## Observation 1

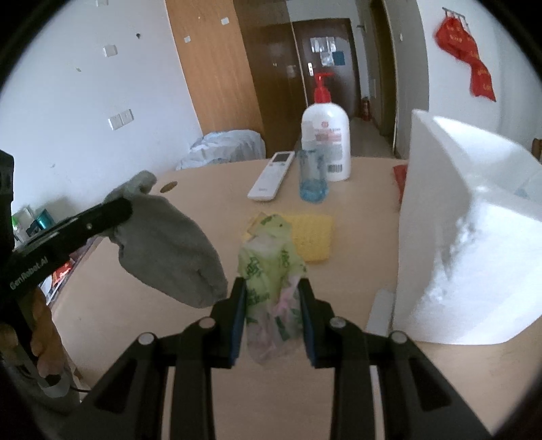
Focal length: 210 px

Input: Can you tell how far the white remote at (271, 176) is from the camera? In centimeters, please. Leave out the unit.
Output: 38.7
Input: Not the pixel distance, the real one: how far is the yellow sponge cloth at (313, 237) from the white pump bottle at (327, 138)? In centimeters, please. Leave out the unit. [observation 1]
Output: 16.9
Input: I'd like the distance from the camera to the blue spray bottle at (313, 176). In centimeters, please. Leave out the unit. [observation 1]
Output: 30.5
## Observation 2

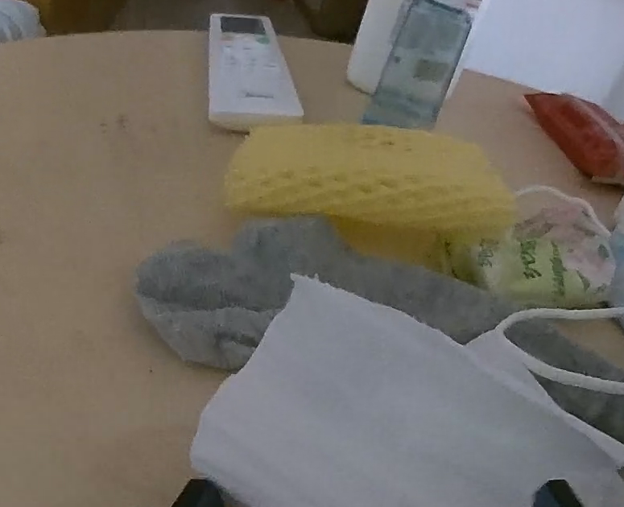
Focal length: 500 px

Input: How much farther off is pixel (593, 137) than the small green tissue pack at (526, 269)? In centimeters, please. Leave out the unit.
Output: 14.1
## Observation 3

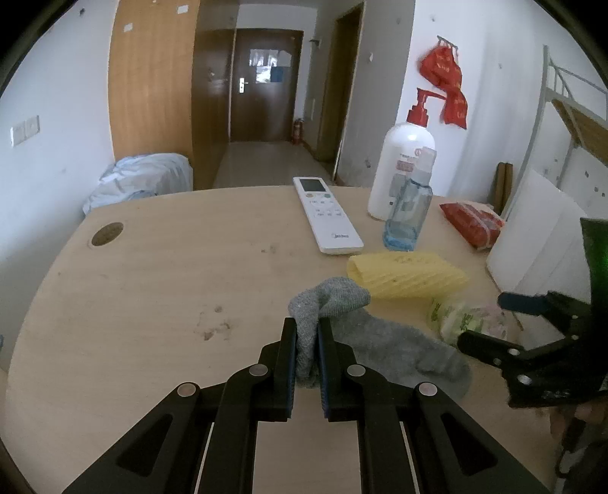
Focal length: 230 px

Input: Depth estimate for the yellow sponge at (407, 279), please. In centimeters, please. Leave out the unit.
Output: 18.8
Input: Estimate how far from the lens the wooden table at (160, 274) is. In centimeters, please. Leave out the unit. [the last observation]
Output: 20.3
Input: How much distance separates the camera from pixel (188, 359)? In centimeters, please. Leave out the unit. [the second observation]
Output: 14.3
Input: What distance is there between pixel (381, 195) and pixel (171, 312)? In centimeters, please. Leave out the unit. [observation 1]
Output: 36.2
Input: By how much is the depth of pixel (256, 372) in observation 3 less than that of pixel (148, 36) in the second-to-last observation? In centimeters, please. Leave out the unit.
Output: 27.5
